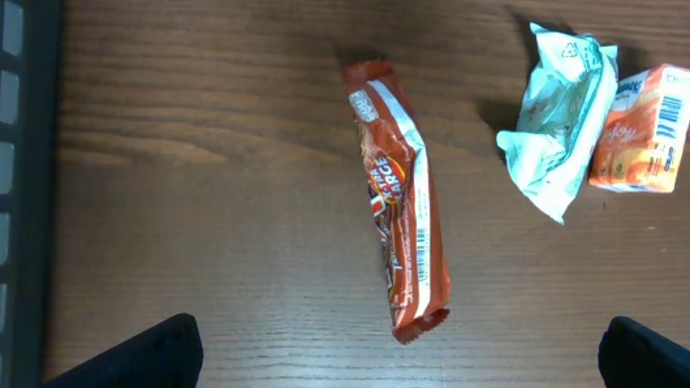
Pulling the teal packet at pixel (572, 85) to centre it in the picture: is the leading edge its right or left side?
left
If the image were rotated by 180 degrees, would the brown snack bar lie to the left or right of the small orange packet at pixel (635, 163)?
right
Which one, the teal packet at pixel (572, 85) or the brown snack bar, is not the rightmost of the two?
the brown snack bar
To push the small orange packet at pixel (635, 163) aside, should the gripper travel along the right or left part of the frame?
right
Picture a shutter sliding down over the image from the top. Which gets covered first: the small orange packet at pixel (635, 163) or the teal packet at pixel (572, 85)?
the teal packet
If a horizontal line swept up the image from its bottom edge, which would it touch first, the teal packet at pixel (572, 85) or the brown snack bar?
the brown snack bar
